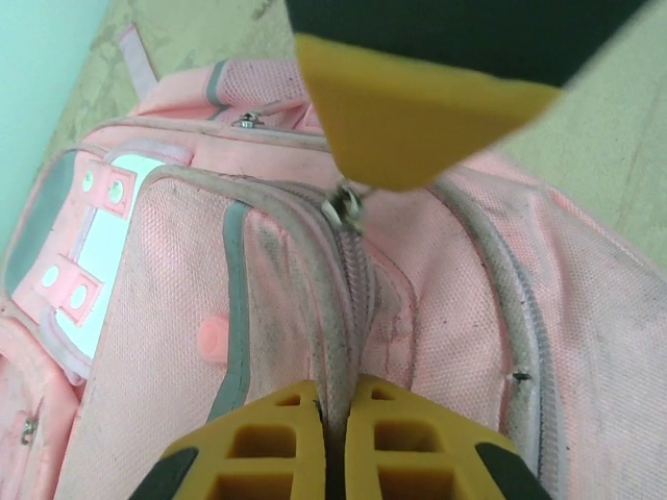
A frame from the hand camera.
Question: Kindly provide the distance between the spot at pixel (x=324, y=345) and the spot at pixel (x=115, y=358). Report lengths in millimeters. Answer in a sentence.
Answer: A string stretched from the spot at pixel (x=324, y=345) to the spot at pixel (x=115, y=358) would measure 113 mm.

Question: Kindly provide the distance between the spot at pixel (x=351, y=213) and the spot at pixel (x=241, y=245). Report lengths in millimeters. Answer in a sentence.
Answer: A string stretched from the spot at pixel (x=351, y=213) to the spot at pixel (x=241, y=245) would measure 33 mm.

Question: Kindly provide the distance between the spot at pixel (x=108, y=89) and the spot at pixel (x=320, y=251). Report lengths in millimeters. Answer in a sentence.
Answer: A string stretched from the spot at pixel (x=108, y=89) to the spot at pixel (x=320, y=251) would measure 455 mm.

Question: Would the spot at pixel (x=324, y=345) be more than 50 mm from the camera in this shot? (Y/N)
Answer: Y

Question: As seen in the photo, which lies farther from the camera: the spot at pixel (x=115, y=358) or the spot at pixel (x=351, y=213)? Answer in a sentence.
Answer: Between the spot at pixel (x=115, y=358) and the spot at pixel (x=351, y=213), the greater distance from the camera belongs to the spot at pixel (x=115, y=358).

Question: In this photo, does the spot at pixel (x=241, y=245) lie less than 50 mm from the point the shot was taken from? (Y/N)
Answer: N

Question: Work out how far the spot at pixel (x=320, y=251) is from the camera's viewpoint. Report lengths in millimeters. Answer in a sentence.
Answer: The distance between the lens and the spot at pixel (x=320, y=251) is 84 mm.

